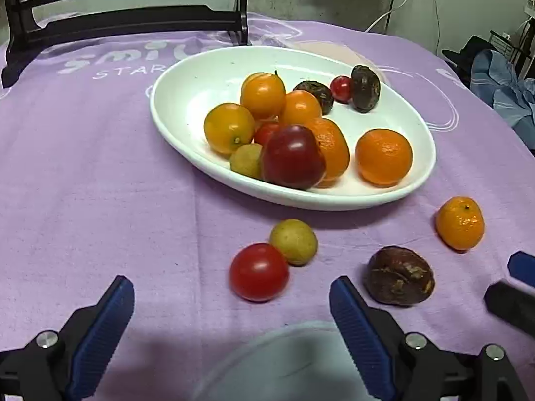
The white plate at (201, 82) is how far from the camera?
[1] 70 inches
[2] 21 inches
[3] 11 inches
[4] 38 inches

[3] 11 inches

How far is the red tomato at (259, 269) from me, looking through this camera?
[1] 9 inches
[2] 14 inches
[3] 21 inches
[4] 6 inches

[4] 6 inches

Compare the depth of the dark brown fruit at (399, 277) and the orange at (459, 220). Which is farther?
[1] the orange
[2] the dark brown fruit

[1] the orange

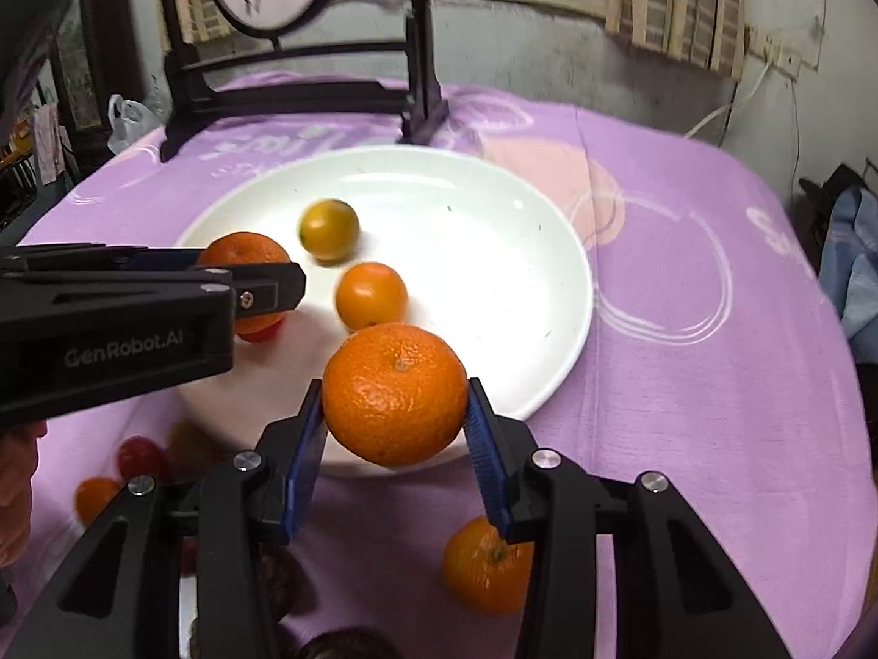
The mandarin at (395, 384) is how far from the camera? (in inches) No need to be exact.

4 inches.

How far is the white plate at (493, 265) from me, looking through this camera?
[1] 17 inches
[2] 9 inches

[2] 9 inches

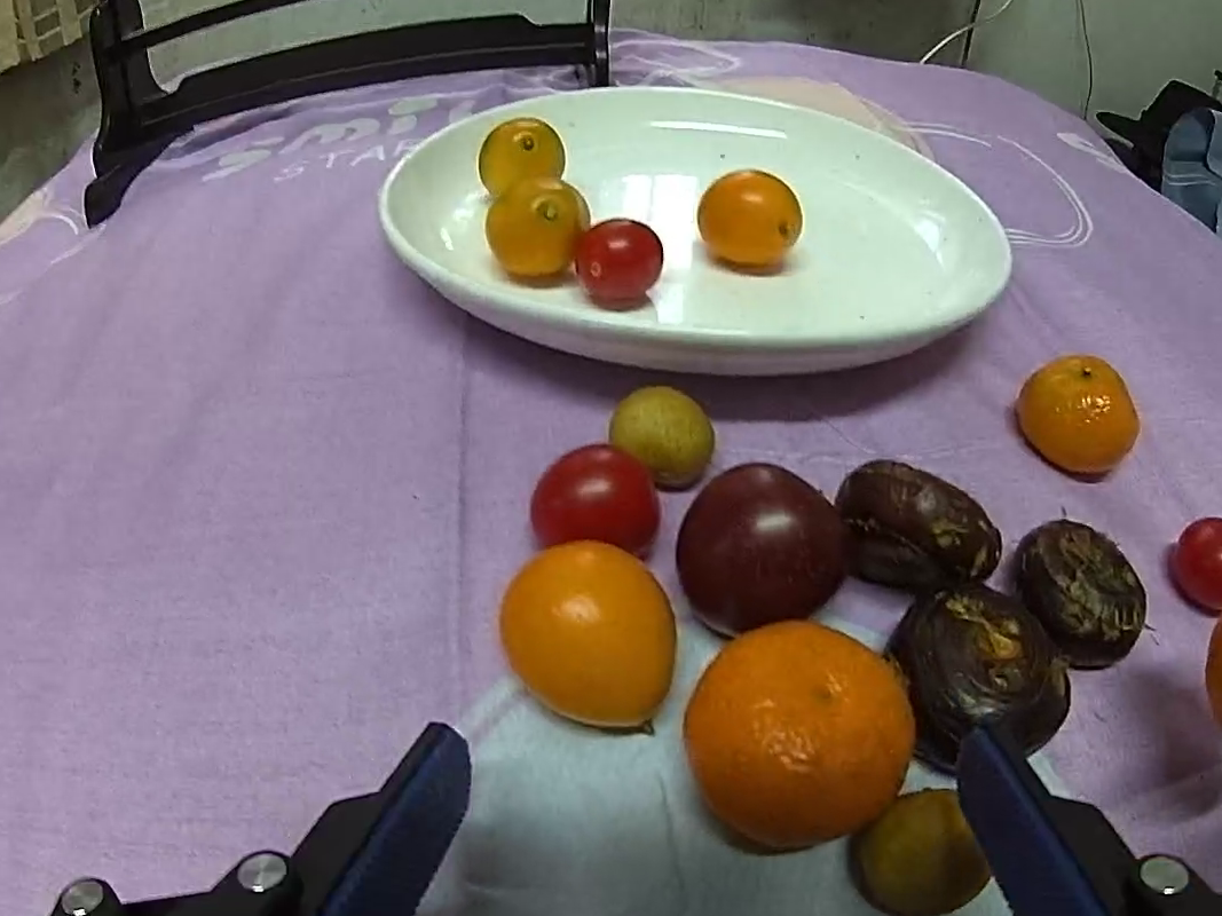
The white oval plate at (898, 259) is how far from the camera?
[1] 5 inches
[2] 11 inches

[2] 11 inches

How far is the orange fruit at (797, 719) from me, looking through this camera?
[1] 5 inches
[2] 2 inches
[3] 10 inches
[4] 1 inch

[1] 5 inches

